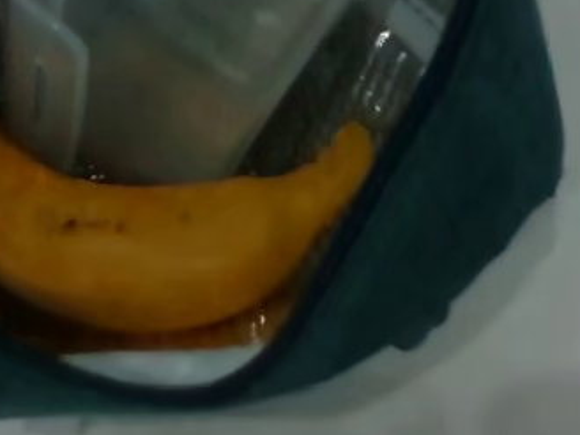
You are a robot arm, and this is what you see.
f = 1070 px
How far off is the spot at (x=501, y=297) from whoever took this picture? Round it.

34 cm or so.

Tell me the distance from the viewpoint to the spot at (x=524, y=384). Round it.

It's about 33 cm away.

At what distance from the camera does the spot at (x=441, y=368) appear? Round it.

Depth: 33 cm.

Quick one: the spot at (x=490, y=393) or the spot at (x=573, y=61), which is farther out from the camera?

It would be the spot at (x=573, y=61).

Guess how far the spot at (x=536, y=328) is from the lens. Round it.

About 33 cm.

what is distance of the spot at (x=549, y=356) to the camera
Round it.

I'd estimate 33 cm.

